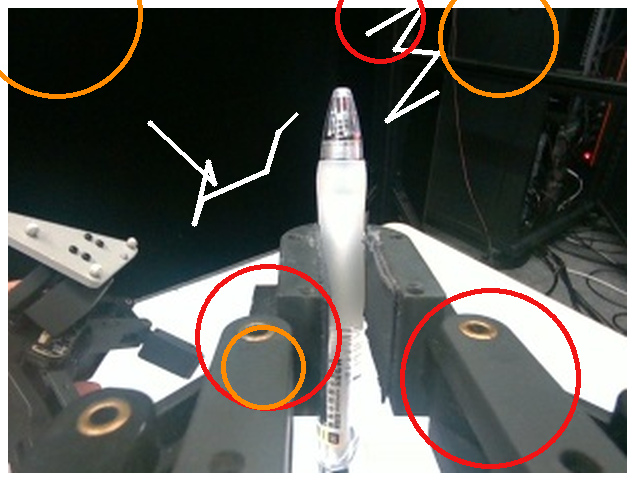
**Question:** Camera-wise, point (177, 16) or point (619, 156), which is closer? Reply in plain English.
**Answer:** Between point (177, 16) and point (619, 156), the one that comes first in depth is point (177, 16).

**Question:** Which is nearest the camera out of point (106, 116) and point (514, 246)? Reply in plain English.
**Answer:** Depth-wise, of point (106, 116) and point (514, 246), the nearer is point (106, 116).

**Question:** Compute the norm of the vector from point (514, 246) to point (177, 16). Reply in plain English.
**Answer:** The real-world distance between point (514, 246) and point (177, 16) is approximately 1.41 m.

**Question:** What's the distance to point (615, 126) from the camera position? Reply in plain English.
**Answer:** Along the camera's viewing axis, point (615, 126) is 1.83 m out.

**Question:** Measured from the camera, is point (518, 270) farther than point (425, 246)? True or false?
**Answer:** true

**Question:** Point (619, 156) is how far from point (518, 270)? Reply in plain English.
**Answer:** distance from point (518, 270) to point (619, 156) is roughly 0.66 m

